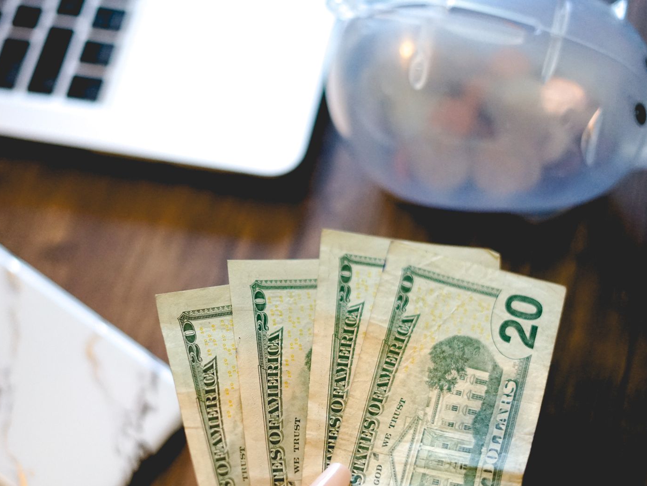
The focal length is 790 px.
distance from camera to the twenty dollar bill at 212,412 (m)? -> 0.296 metres
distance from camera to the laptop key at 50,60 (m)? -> 0.358 metres
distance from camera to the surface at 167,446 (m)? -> 0.328 metres
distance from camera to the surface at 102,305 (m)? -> 0.351 metres
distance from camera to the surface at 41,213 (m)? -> 0.371 metres
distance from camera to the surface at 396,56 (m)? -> 0.294 metres
